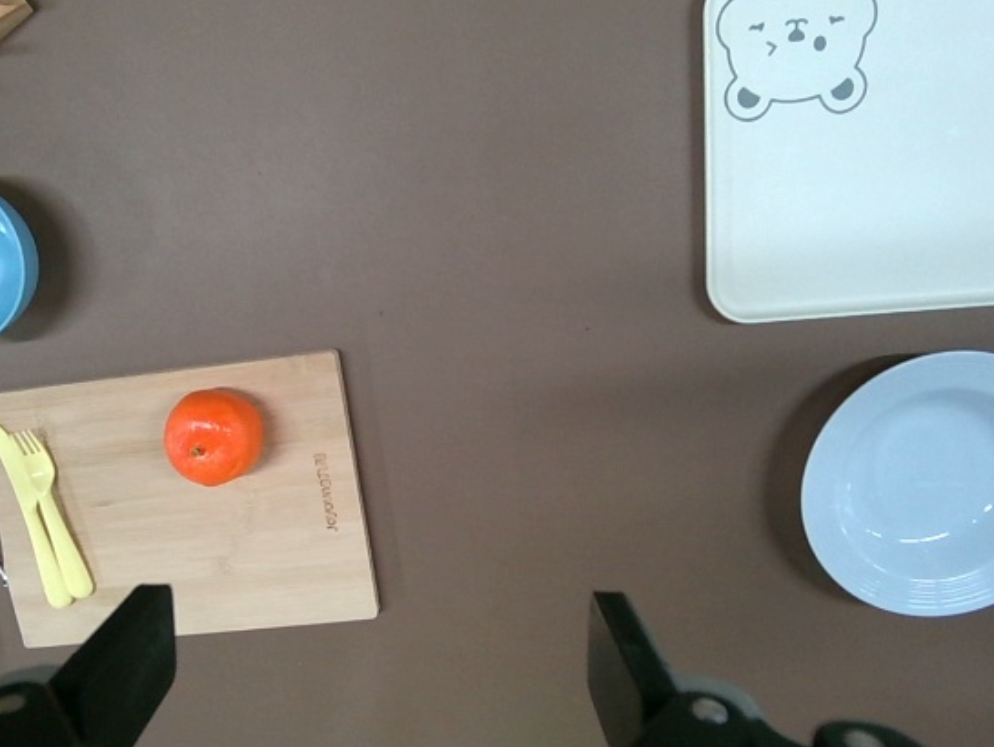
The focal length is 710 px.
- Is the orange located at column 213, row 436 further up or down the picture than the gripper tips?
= up
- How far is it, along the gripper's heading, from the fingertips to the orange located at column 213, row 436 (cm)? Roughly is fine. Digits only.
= 37
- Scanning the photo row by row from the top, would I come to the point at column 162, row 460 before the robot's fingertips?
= yes
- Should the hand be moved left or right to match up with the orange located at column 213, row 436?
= left
